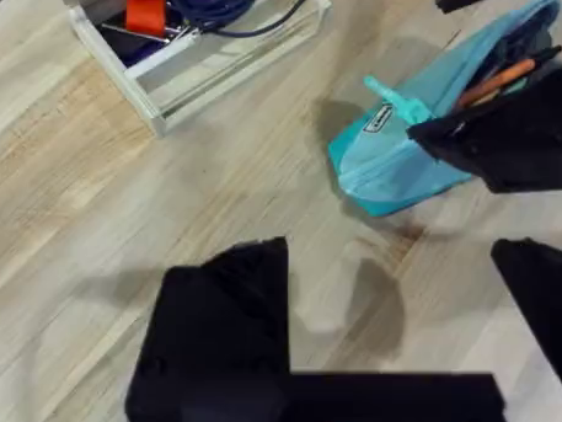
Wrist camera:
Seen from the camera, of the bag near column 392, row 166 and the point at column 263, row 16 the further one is the point at column 263, row 16.
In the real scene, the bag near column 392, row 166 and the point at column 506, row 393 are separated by 8.6 inches, point to point.
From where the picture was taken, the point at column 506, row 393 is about 14.6 inches away.
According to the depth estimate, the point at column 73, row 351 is 13.3 inches from the camera.
